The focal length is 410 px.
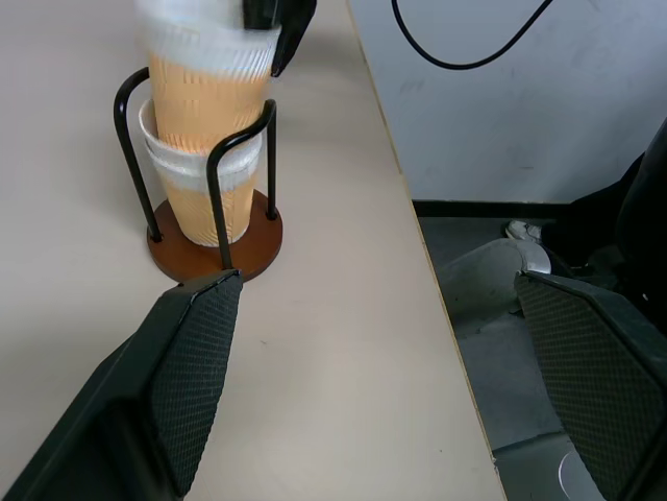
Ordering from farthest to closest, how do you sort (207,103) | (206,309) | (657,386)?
(207,103) → (206,309) → (657,386)

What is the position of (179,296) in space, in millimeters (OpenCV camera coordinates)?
(-28, 8, 75)

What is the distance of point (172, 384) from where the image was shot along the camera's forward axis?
0.211ft

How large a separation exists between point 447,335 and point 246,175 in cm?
18.6

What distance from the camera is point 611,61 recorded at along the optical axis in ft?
3.103

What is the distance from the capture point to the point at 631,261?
1.184 feet

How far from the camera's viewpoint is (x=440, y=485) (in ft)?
0.799

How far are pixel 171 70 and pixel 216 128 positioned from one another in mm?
35

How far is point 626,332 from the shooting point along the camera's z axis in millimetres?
67

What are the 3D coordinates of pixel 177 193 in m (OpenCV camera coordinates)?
(-0.096, -0.036, 0.251)

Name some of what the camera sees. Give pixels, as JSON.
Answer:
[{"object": "wire cup holder", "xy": [215, 244]}]

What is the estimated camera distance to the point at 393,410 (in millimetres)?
267

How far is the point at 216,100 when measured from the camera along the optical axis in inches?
7.86

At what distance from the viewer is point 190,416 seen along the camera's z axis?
0.233 ft

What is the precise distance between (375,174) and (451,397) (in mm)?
213

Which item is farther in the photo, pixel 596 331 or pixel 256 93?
pixel 256 93

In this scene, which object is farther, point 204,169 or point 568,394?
point 204,169

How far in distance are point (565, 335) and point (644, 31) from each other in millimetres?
1156
